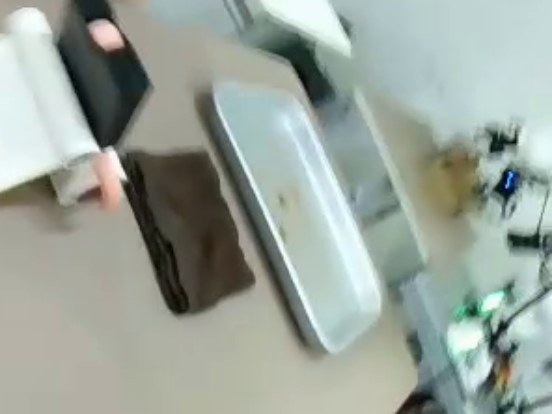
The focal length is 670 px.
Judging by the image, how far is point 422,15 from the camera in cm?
395.8

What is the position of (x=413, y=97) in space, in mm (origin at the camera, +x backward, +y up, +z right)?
(-4035, 673, 838)

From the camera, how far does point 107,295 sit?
0.51m

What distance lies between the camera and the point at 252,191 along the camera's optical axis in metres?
0.79

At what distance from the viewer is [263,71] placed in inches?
42.84

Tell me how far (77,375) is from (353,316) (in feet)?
1.90

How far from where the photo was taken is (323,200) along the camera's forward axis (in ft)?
3.50

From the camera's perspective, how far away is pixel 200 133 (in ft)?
2.58

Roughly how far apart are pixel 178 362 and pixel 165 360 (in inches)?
0.63

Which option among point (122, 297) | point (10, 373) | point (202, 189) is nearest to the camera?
point (10, 373)

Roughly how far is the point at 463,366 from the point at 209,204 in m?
1.73

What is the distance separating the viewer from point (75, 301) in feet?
1.56

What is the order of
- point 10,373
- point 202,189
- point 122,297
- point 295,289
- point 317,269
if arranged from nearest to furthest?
point 10,373 → point 122,297 → point 202,189 → point 295,289 → point 317,269

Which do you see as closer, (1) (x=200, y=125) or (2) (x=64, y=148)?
(2) (x=64, y=148)

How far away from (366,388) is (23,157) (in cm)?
64.5

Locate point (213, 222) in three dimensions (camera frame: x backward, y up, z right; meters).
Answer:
(-0.692, -0.016, -0.064)

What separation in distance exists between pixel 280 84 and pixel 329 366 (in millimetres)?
516

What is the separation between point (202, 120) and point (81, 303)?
0.38 metres

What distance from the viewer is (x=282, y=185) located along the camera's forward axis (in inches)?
37.17

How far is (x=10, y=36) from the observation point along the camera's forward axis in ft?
1.39

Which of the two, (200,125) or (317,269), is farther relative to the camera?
(317,269)

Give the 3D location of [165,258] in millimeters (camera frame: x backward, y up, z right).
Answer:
(-591, -45, -98)

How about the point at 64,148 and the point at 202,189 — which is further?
the point at 202,189
